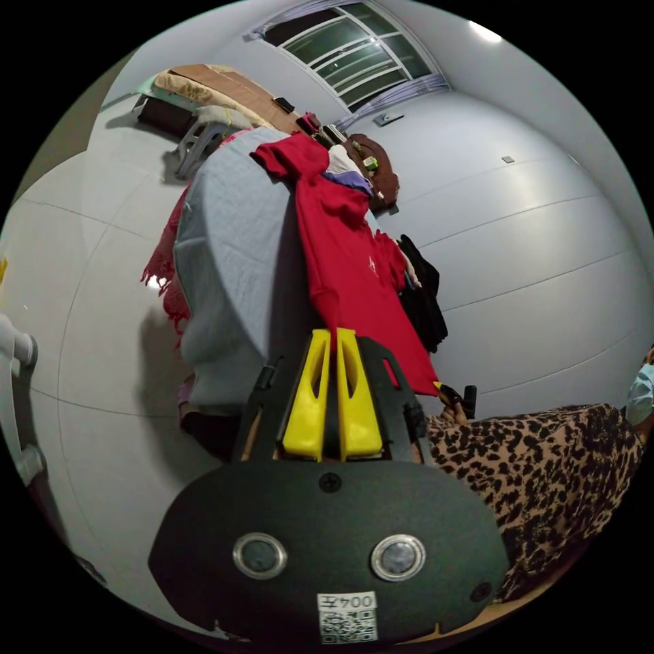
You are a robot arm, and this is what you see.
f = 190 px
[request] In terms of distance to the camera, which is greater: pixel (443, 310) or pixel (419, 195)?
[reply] Pixel (419, 195) is the farther one.
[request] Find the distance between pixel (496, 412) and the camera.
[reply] Pixel (496, 412) sits about 93.5 centimeters away.
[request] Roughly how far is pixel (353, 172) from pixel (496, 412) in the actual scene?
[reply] 163.7 centimeters
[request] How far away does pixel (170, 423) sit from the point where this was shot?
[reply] Its depth is about 73.2 centimeters.
